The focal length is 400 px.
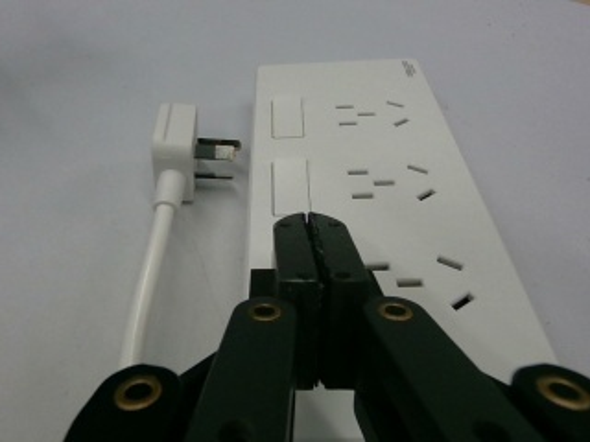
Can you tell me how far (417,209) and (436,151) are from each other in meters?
0.033

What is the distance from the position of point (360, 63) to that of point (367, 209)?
101 mm

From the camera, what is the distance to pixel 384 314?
0.070 metres

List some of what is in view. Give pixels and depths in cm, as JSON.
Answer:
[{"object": "strip", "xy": [310, 135], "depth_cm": 17.2}]

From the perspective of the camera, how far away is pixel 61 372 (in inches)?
5.14

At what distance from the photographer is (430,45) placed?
0.269 m

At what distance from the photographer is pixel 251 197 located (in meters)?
0.150

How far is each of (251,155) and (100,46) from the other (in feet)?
0.639

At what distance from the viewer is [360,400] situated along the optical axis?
7.4cm

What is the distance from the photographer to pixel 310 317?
0.249 feet

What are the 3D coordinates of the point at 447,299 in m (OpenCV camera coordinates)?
(0.045, 0.023, 0.121)

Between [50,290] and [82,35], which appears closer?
[50,290]

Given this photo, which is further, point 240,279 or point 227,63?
point 227,63

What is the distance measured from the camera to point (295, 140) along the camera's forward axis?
0.170 m

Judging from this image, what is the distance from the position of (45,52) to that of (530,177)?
318 millimetres

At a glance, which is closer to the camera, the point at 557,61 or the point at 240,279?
the point at 240,279

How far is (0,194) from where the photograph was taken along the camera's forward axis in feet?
0.609

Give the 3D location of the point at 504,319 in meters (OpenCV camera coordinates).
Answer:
(0.059, 0.028, 0.117)
